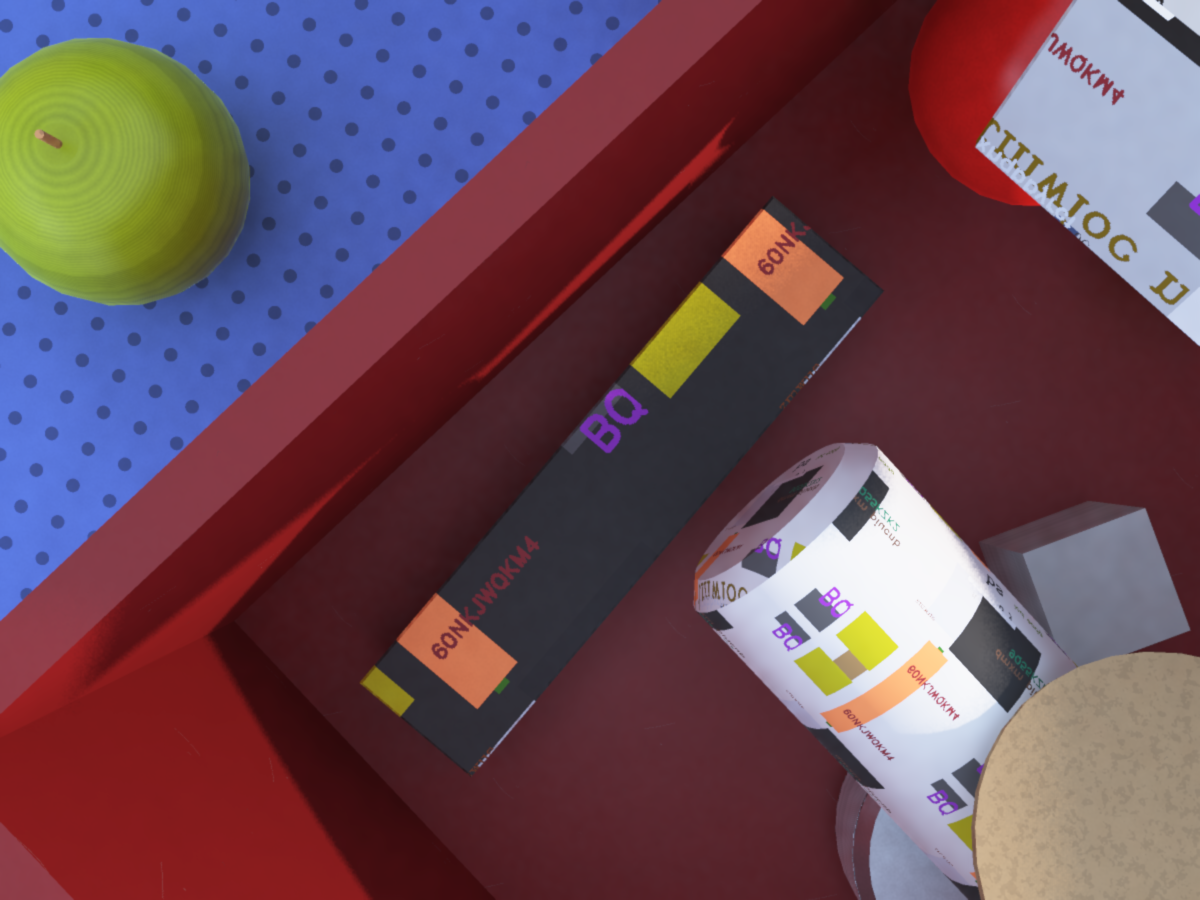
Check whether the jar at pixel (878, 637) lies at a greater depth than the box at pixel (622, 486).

No.

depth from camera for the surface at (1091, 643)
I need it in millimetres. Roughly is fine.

340 mm.

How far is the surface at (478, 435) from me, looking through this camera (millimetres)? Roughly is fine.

379 mm.

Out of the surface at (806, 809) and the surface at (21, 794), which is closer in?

The surface at (21, 794).

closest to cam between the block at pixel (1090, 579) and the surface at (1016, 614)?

The surface at (1016, 614).

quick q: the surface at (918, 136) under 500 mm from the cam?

Yes.

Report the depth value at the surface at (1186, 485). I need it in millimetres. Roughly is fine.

379 mm.

